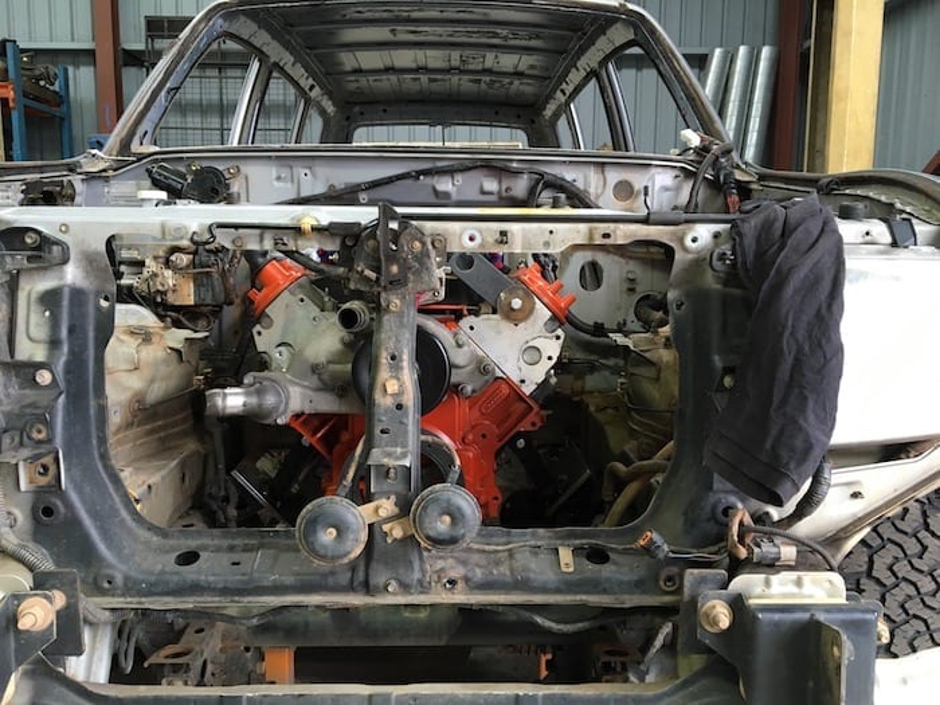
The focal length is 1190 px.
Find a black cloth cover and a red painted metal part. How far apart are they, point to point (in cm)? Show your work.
Black cloth cover: at (783, 351), depth ~ 159.2 cm
Red painted metal part: at (449, 425), depth ~ 202.4 cm
Offset in the image plane ~ 47.2 cm
Depth offset = 202.4 - 159.2 = 43.2 cm
Total distance = sqrt(offset in the image plane**2 + depth offset**2) = sqrt(47.2**2 + 43.2**2) = 64.0 cm
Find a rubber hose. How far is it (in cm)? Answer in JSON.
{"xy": [811, 496], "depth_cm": 173.0}
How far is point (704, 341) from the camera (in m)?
1.732
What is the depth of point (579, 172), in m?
2.521
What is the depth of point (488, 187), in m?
2.499
